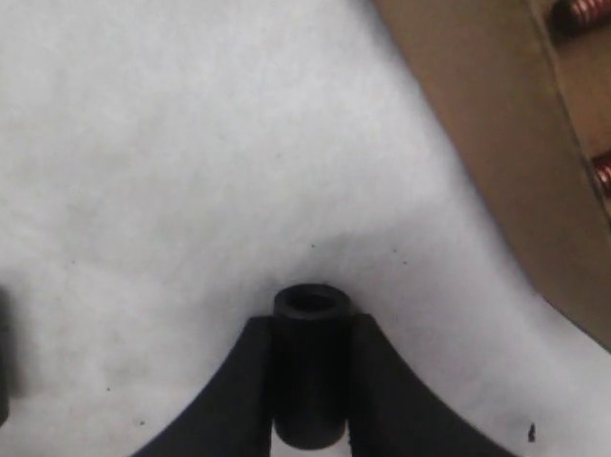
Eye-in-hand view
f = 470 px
- Where along the depth axis is the spot at (111, 433), counting from the camera?
- Looking through the camera, the spot at (111, 433) is about 0.128 metres away.
- Can you estimate how far the sleeve @ (308, 384) is from the spot at (16, 346)?
- Taking depth into account, the spot at (16, 346) and the sleeve @ (308, 384) are 0.074 metres apart.
- From the spot at (348, 371), how far is the spot at (305, 375)?
- The distance of the spot at (348, 371) from the spot at (305, 375) is about 0.009 metres.
- Give me the range from the camera to the sleeve @ (308, 384).
- The camera sees the sleeve @ (308, 384) at a depth of 0.104 metres.
